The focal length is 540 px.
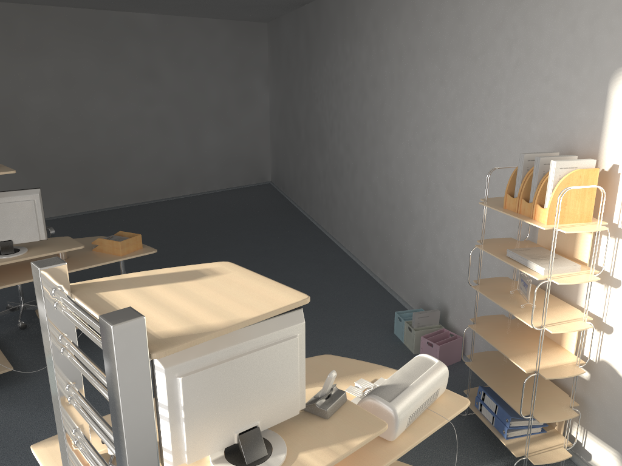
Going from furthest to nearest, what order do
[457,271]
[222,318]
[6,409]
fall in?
[457,271]
[6,409]
[222,318]

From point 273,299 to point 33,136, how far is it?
7467 mm

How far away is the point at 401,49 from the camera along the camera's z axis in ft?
15.4

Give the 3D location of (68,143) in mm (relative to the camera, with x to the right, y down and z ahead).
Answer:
(-3604, -1331, 8000)

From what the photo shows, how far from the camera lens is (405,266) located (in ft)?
16.3

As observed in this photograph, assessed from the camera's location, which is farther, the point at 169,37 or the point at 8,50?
the point at 169,37

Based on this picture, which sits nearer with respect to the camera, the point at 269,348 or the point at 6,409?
the point at 269,348

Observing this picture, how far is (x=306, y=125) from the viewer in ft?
25.9

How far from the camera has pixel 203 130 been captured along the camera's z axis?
9.50 metres

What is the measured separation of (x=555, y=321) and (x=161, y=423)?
199 centimetres

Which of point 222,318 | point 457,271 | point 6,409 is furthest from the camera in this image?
point 457,271

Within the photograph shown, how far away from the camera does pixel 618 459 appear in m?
2.70

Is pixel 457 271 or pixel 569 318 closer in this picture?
pixel 569 318

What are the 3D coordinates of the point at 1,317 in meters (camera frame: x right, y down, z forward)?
(-2.74, 0.75, 4.77)

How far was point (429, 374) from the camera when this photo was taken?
86.6 inches

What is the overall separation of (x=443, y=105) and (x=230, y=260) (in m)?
3.16

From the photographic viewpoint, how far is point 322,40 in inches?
268

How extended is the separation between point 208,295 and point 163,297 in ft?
0.40

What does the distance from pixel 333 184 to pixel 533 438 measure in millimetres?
4359

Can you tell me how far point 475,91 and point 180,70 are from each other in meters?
6.49

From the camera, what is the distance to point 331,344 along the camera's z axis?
427 cm

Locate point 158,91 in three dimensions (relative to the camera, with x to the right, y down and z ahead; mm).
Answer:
(-2483, -2314, 8789)

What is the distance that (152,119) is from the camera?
8.82 meters
